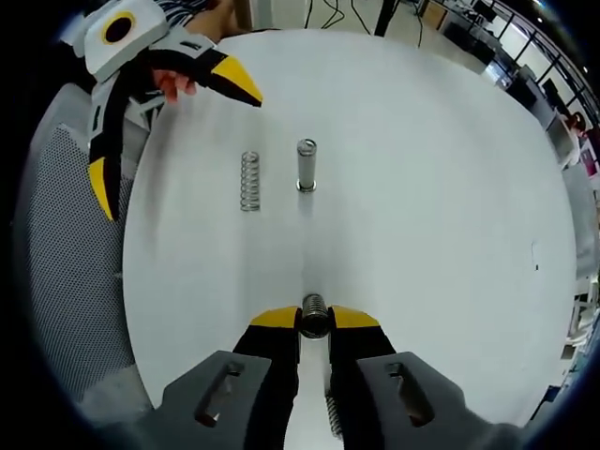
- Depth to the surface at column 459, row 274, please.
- About 14.7 cm
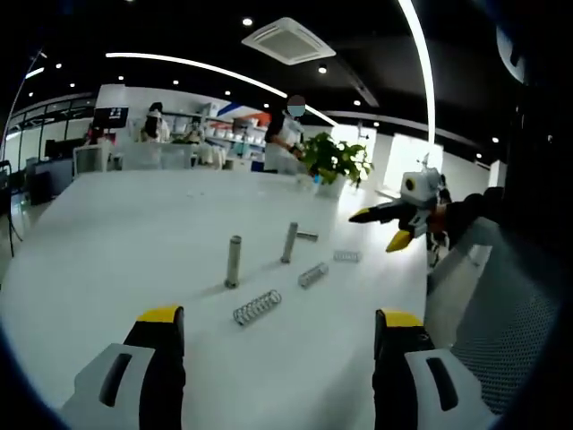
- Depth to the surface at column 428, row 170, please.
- About 28.1 cm
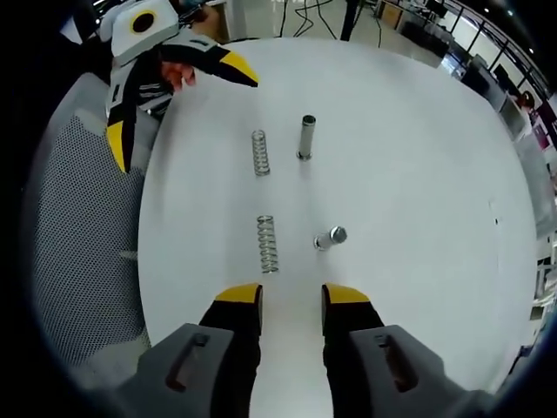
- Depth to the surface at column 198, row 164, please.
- About 19.6 cm
